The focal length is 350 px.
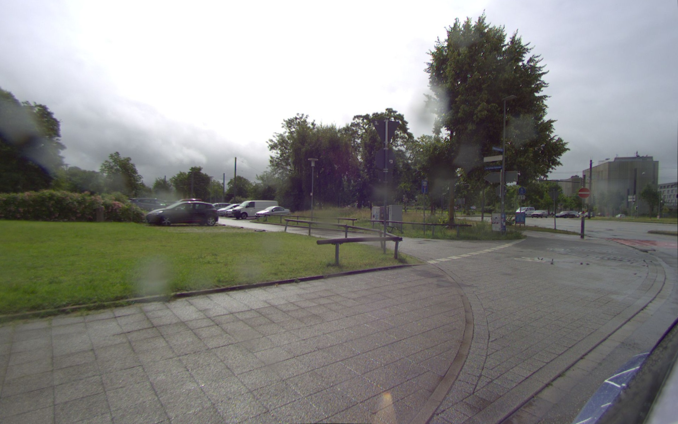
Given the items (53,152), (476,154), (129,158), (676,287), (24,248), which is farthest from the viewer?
(53,152)

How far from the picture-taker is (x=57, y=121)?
61186 mm

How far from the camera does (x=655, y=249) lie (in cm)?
1404

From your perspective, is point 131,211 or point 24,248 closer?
point 24,248

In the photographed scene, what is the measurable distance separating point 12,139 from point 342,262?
68.0 meters

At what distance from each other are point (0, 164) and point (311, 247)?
66608 millimetres

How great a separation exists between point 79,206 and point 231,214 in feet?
60.5

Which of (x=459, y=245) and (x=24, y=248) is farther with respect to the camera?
(x=459, y=245)

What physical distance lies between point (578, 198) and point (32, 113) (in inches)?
2775

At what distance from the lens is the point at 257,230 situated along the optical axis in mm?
17911

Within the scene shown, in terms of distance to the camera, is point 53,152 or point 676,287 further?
point 53,152

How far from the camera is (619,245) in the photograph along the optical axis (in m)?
15.4

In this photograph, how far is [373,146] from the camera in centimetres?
3862

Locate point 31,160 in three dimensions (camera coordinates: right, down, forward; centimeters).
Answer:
(-5003, -750, 5782)

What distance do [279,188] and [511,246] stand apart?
37034 millimetres

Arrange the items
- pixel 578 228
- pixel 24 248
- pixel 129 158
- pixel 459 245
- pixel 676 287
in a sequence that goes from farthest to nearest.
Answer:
pixel 129 158, pixel 578 228, pixel 459 245, pixel 24 248, pixel 676 287

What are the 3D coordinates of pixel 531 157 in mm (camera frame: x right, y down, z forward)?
(15781, -3873, 28022)

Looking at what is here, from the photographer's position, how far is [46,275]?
5483mm

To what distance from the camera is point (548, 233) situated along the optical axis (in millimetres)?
20886

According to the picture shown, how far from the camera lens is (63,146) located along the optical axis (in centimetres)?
6214

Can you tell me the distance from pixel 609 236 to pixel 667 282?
15.5m

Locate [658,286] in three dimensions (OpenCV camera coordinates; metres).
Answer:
(6.45, 1.50, 6.99)

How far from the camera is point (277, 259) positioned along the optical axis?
788 cm
